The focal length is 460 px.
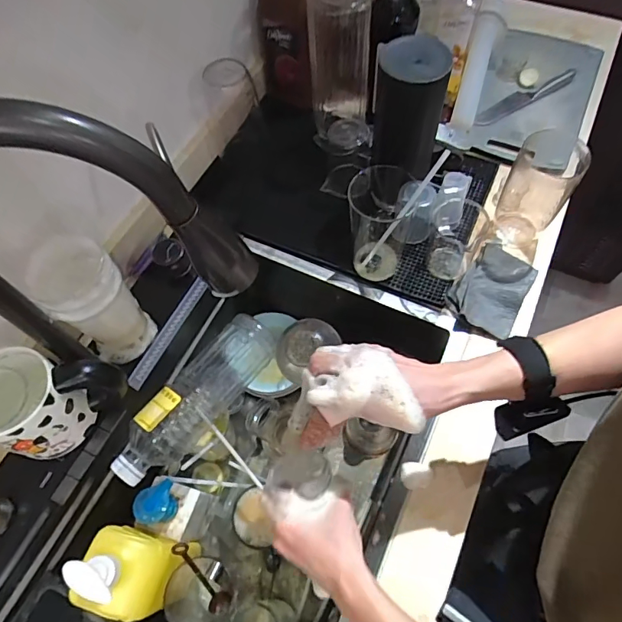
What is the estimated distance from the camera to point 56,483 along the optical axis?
52.9cm

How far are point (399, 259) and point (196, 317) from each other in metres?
0.32

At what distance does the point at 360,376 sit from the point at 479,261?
35.4 centimetres

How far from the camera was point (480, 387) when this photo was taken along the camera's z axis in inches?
15.93

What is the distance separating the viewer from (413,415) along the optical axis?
0.40 metres

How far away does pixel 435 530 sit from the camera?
19.79 inches

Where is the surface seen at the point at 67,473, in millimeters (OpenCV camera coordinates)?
(-276, 186, 521)

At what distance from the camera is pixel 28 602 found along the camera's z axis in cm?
52.3

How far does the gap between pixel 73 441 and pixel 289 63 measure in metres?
0.63

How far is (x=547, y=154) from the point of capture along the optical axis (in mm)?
745

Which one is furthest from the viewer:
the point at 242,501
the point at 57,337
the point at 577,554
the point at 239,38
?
the point at 239,38

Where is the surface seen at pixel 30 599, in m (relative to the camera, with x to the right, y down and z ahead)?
(-0.323, 0.333, 0.524)

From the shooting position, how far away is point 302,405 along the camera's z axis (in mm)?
445

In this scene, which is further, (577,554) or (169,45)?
(169,45)

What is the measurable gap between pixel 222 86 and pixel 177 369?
1.343 feet

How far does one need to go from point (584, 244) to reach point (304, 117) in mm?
944

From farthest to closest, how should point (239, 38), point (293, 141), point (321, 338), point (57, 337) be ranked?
point (293, 141) → point (239, 38) → point (321, 338) → point (57, 337)

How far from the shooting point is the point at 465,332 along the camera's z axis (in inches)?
24.64

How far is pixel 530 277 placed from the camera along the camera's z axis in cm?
64.7

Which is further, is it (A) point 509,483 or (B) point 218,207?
(B) point 218,207

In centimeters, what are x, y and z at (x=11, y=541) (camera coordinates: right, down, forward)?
(-32.9, 25.4, 50.3)

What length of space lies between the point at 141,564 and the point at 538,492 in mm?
435

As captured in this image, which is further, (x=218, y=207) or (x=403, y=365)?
(x=218, y=207)
